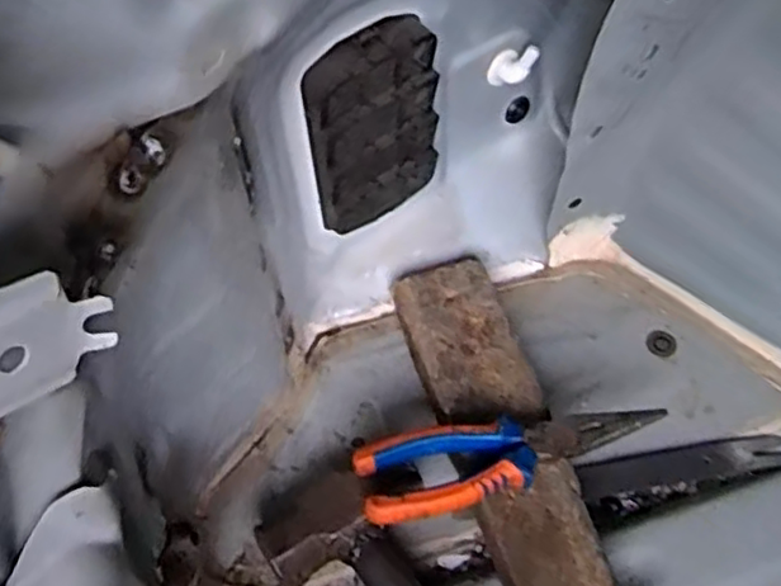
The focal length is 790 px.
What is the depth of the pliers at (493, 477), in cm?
49.7
